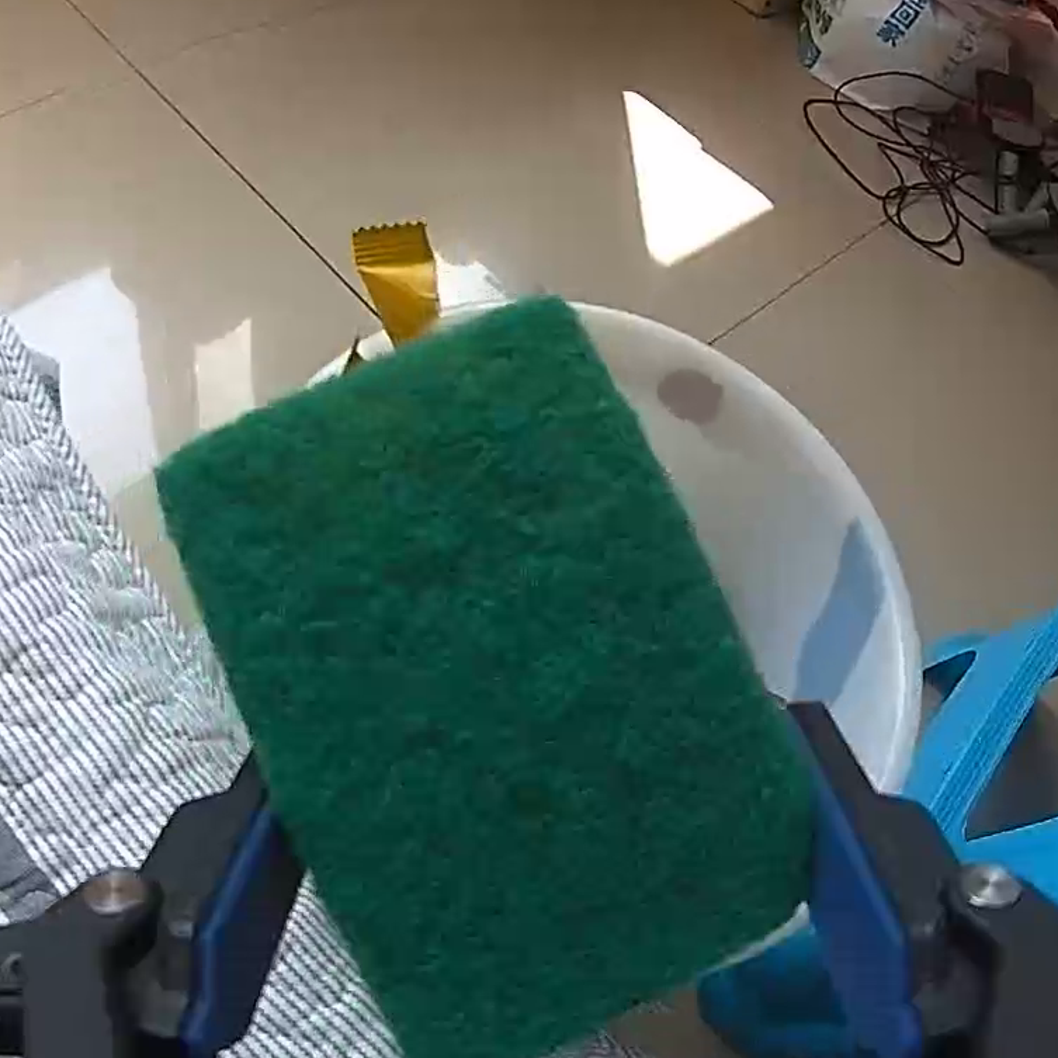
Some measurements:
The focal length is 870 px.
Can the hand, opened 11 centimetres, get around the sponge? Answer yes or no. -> Yes.
